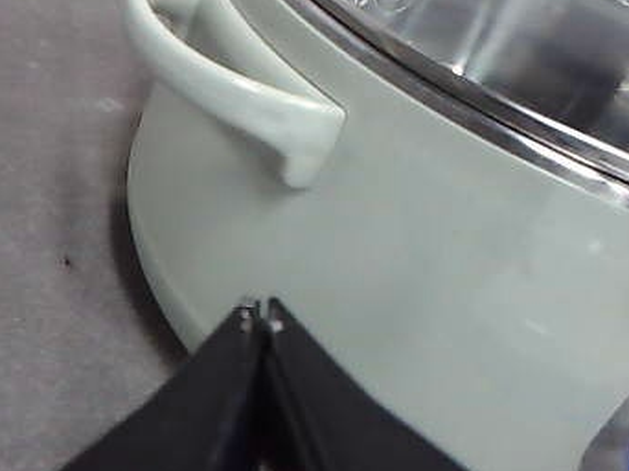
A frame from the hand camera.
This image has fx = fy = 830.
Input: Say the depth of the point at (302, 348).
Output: Approx. 4.4 inches.
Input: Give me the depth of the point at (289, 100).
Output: Approx. 7.6 inches.
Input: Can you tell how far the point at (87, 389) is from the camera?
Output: Approx. 10.1 inches.
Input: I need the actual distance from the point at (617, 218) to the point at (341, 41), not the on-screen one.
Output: Approx. 2.8 inches.
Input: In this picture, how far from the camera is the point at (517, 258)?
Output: Approx. 7.6 inches.
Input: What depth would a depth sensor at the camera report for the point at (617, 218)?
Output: Approx. 7.1 inches.
